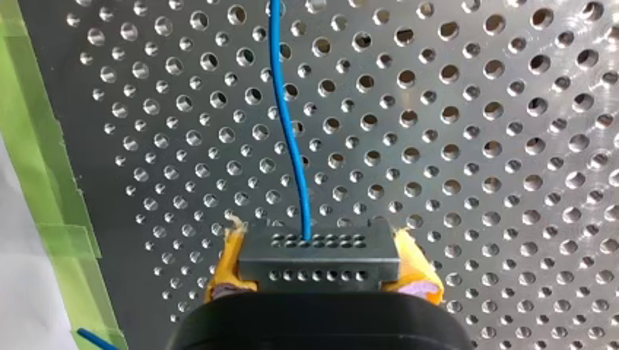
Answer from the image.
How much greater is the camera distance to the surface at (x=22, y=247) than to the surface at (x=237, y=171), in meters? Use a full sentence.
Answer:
Measured from the camera, the surface at (x=22, y=247) sits behind the surface at (x=237, y=171) by 0.054 meters.
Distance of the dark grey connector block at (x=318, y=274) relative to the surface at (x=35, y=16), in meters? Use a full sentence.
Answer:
The real-world distance between the surface at (x=35, y=16) and the dark grey connector block at (x=318, y=274) is approximately 0.226 meters.
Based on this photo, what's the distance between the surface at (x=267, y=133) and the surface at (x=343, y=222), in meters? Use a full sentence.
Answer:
The surface at (x=343, y=222) lies at a distance from the surface at (x=267, y=133) of about 0.069 meters.
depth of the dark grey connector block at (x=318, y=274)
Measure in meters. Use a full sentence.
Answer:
The distance between the lens and the dark grey connector block at (x=318, y=274) is 0.112 meters.
